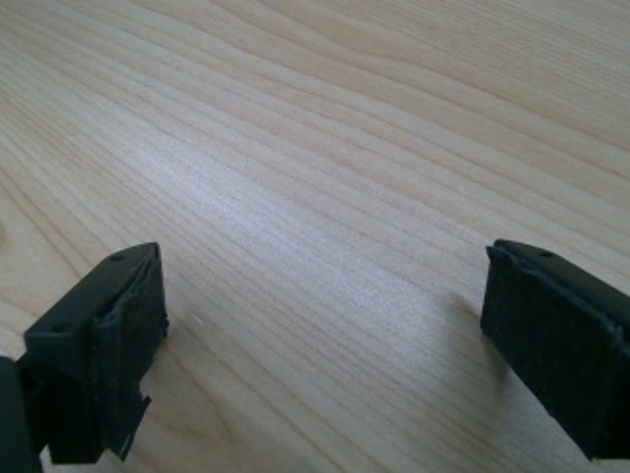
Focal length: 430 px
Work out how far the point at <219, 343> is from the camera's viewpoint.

Approximately 0.101m

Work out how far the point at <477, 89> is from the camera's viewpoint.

Approximately 0.148m

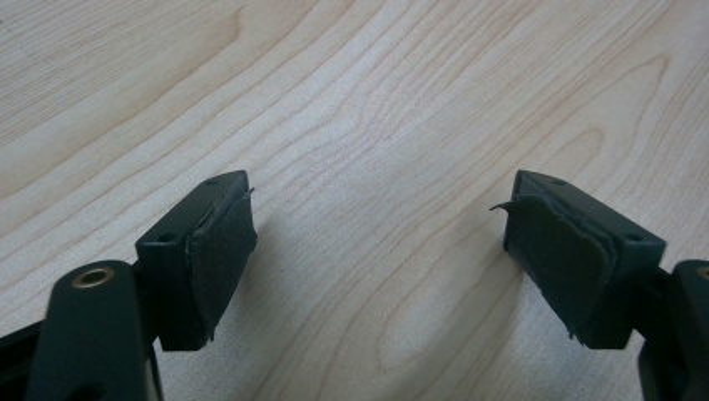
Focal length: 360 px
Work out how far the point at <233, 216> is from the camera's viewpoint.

Approximately 0.083m

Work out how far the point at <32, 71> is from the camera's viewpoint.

Approximately 0.135m

